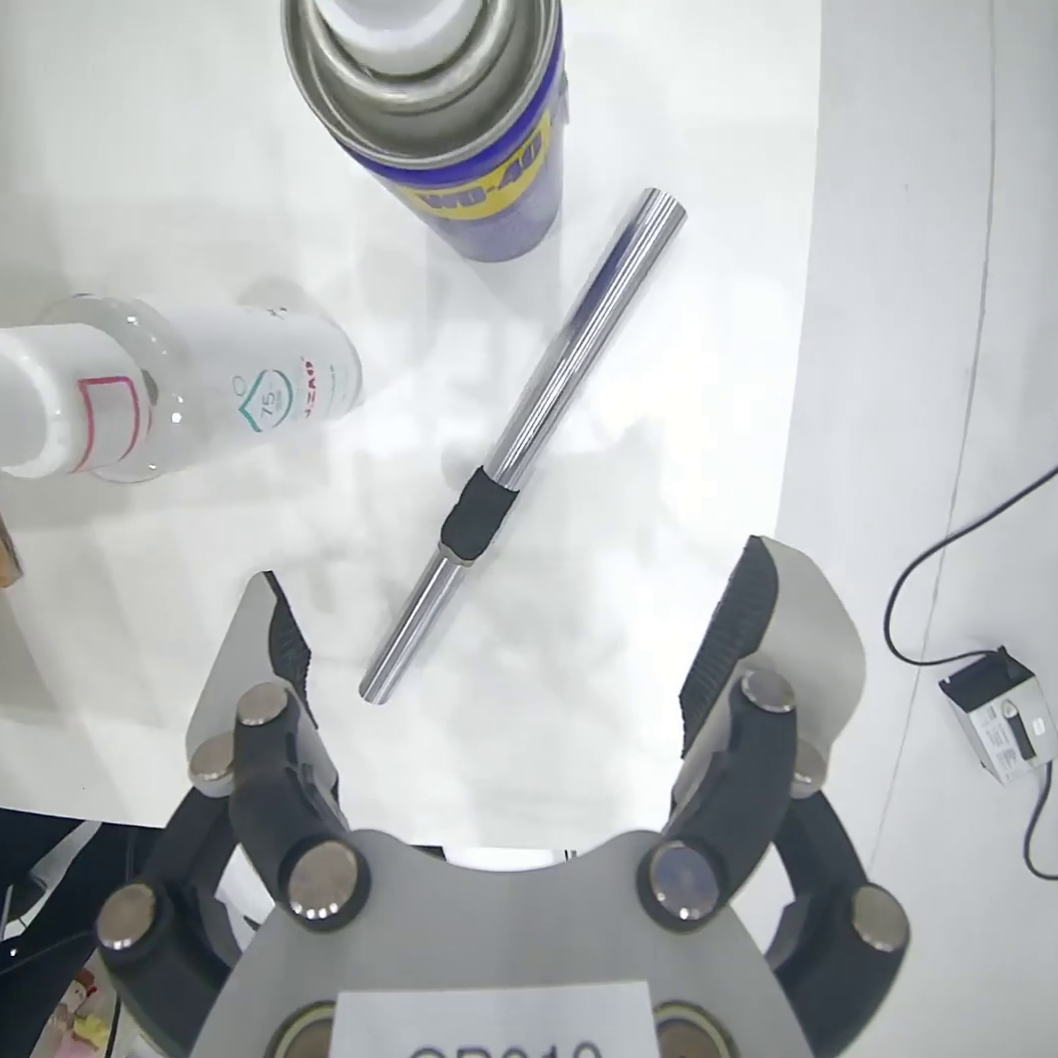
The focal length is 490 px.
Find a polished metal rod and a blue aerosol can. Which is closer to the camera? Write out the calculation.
Polished metal rod: at (581, 330), depth ≈ 16.2 cm
Blue aerosol can: at (459, 130), depth ≈ 7.4 cm
Compare the depths: 7.4 < 16.2
Closer to the camera: blue aerosol can
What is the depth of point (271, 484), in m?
0.204
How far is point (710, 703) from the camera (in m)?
0.087
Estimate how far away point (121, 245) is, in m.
0.171
